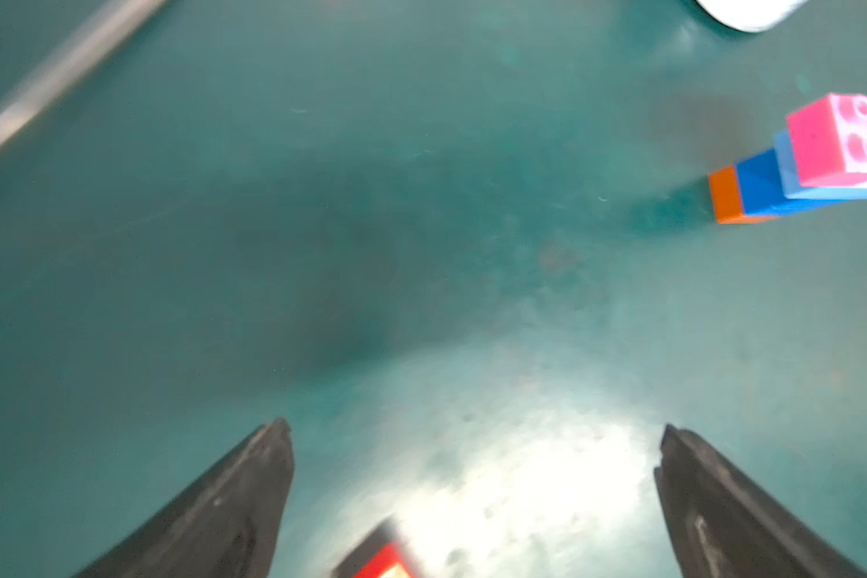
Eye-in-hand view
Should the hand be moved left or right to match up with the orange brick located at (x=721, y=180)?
Right.

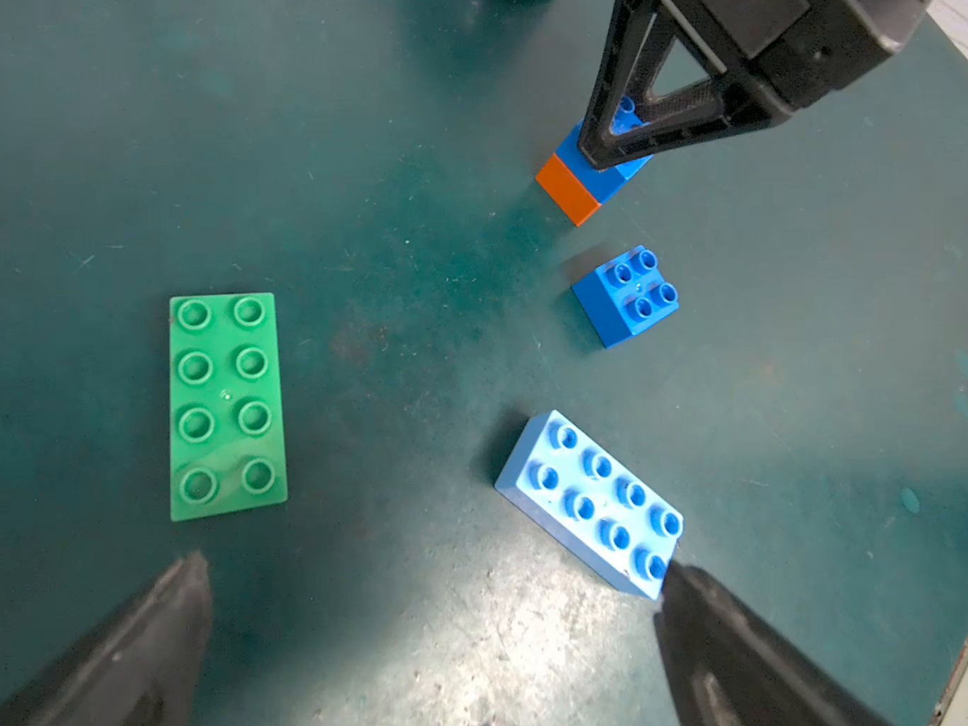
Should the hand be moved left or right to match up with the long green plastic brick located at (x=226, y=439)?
Left.

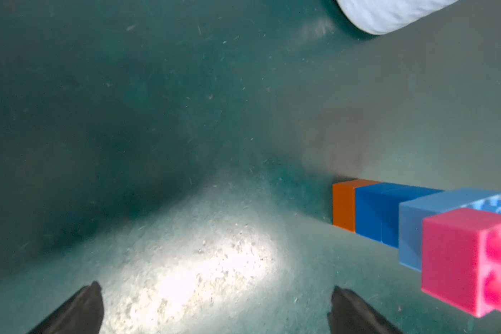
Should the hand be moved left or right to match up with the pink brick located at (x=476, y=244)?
Right.

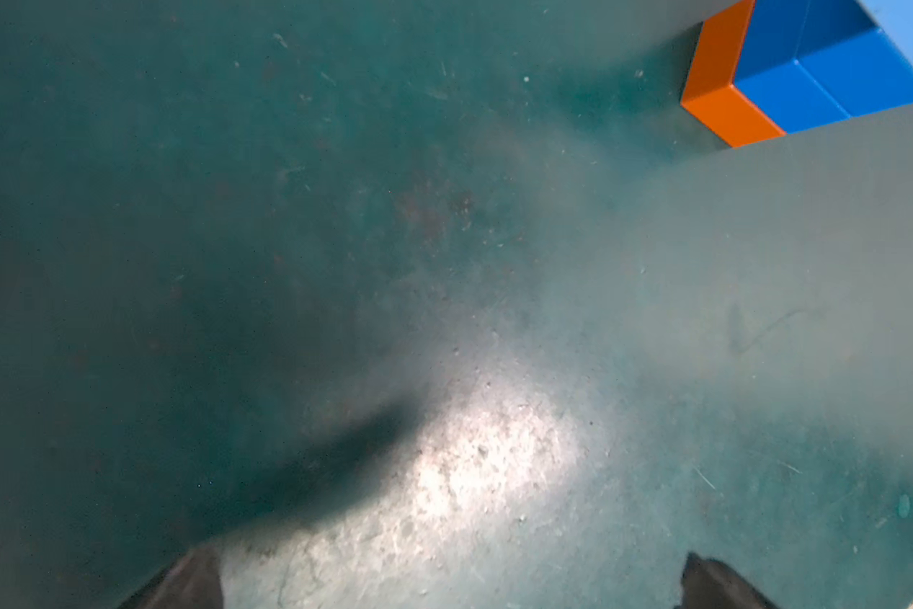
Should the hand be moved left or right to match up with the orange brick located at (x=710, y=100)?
Right.

